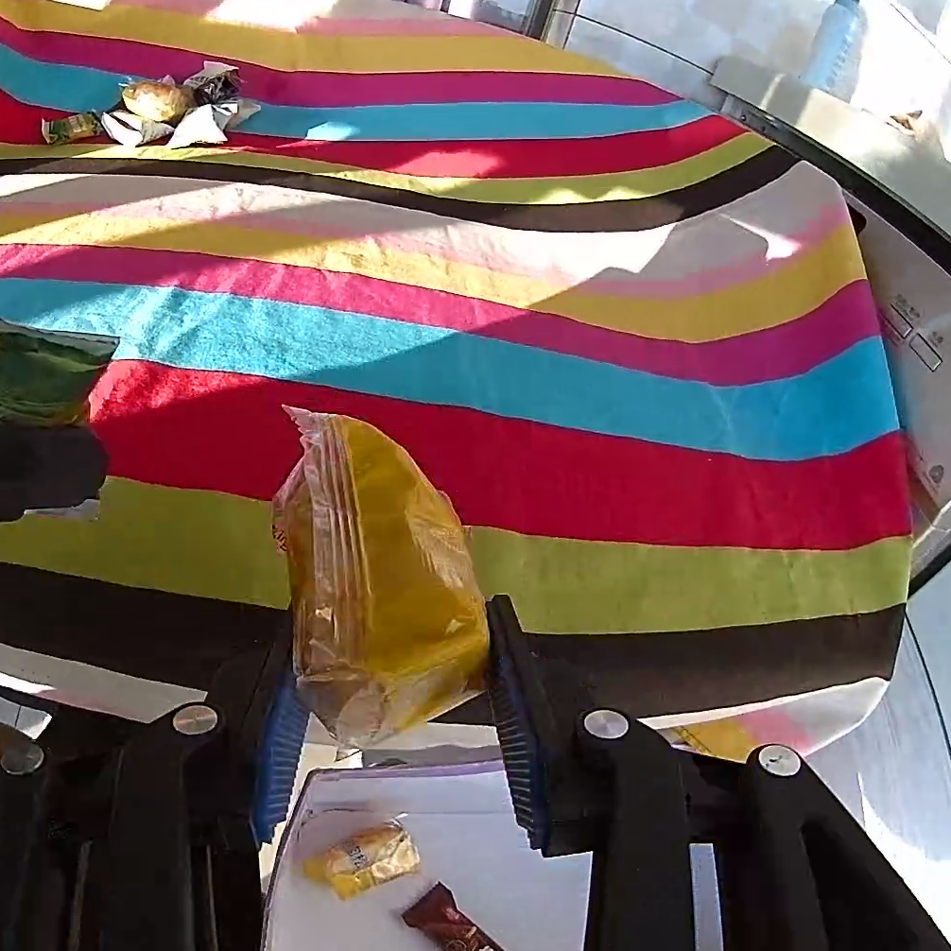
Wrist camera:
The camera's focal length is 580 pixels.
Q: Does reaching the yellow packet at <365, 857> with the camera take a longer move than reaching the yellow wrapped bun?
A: yes
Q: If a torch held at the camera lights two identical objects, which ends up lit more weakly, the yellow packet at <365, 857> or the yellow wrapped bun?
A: the yellow packet
